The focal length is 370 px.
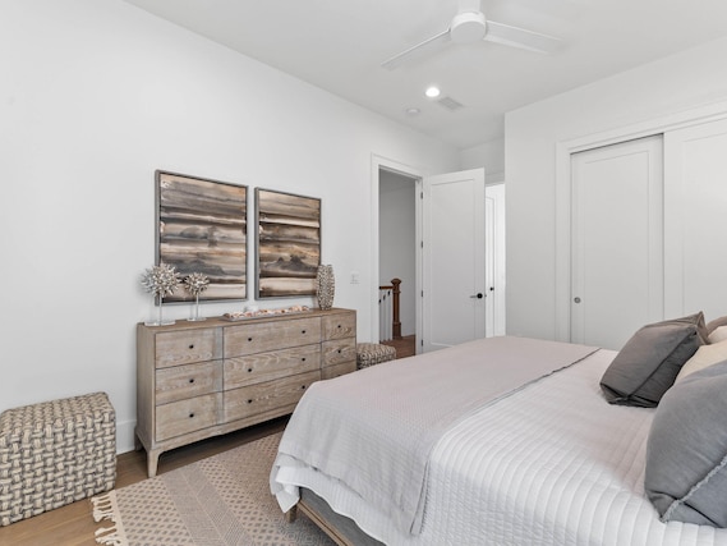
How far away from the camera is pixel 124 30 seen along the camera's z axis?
2.38 m

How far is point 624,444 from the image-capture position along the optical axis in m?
1.04

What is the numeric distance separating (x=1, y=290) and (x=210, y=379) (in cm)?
113

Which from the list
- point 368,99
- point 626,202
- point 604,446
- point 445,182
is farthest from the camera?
point 445,182

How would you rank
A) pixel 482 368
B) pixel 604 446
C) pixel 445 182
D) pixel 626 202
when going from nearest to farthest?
pixel 604 446 < pixel 482 368 < pixel 626 202 < pixel 445 182

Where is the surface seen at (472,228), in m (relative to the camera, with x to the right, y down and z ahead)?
(1.19, -0.49, 3.98)

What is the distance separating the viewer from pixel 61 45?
7.15ft

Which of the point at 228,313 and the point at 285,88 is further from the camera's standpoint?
the point at 285,88

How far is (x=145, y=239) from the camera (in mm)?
2450

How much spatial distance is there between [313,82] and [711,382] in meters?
3.39

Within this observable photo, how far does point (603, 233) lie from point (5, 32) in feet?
13.9

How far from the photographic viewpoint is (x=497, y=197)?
5.31 meters

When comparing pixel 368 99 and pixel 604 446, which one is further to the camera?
pixel 368 99

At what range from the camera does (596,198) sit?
10.5ft

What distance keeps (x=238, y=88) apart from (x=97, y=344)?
2.04 metres

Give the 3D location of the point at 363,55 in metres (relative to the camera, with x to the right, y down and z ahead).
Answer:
(0.01, -1.68, 2.87)

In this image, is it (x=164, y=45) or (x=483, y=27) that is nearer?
(x=483, y=27)

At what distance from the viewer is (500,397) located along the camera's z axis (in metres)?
1.41

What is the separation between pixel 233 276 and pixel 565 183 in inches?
119

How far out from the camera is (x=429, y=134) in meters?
4.47

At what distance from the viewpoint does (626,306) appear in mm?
3022

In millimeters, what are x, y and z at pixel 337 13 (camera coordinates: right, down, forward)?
(-159, -1663, 2381)

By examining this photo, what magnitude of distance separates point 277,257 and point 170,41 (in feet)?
5.37
